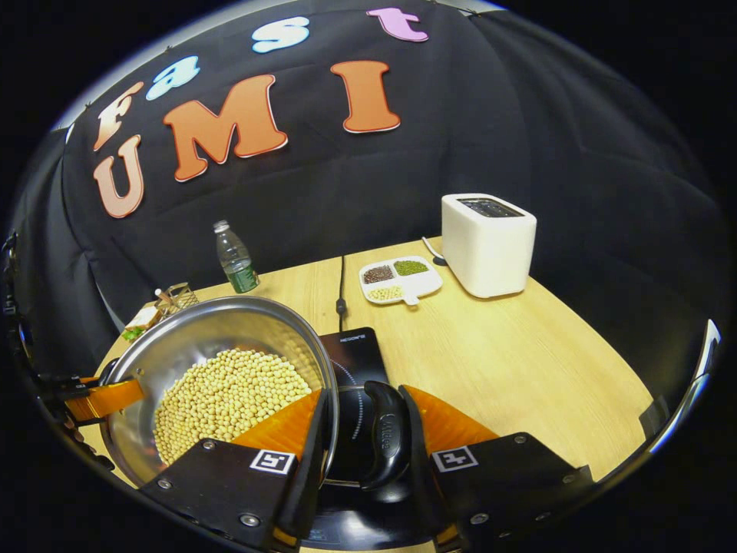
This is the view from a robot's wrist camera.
### Depth estimate for the spot at 264,174, please. (in m)
0.563 meters.

### Point to the white toaster, then give the depth in m.
490,242, 0.328 meters

### Looking at this photo, what's the depth of the black induction cooktop? (in m)
0.288 meters.

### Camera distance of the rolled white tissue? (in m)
Not found.

### How far away from the viewer does the spot at 187,220 sit? (in m)
0.581 meters.

